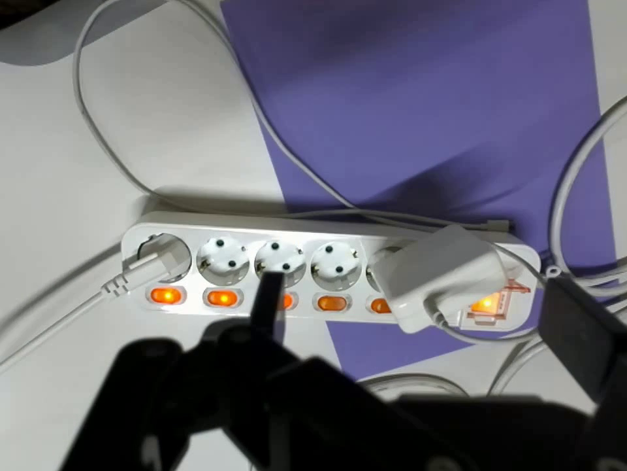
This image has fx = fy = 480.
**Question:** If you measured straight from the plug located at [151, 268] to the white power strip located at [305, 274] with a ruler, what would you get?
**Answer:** roughly 11.0 cm

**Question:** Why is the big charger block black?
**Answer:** The big charger block is actually white, not black.

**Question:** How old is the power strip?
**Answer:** I can't tell its age from the photo.

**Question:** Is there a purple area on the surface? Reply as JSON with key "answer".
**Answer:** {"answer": "yes"}

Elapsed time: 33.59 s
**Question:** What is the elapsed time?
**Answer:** The elapsed time is 33.59 s.

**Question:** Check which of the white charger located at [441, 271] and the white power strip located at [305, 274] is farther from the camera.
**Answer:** the white power strip

